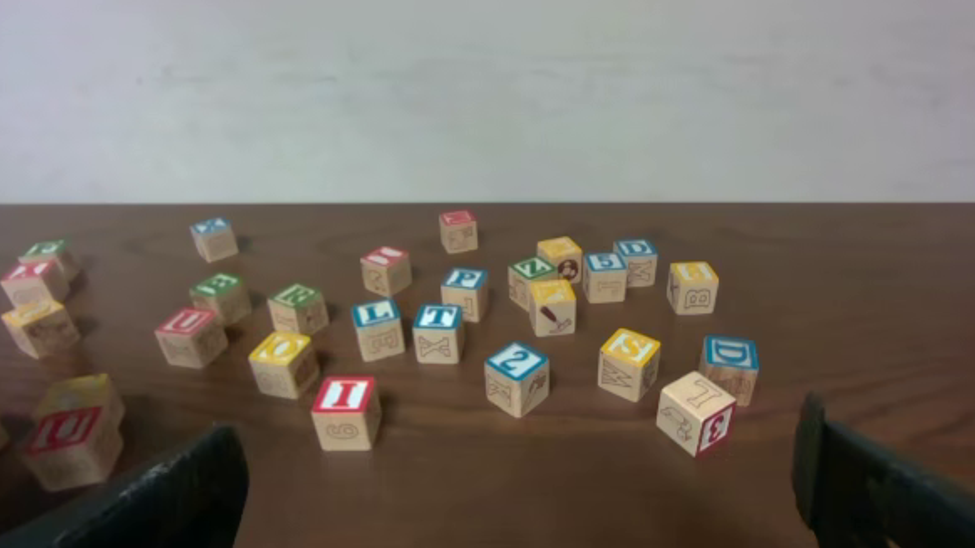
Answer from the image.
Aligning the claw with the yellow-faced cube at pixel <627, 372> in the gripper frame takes 0.068 meters to the right and 0.124 meters down.
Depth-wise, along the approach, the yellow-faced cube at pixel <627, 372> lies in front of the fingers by 0.213 meters.
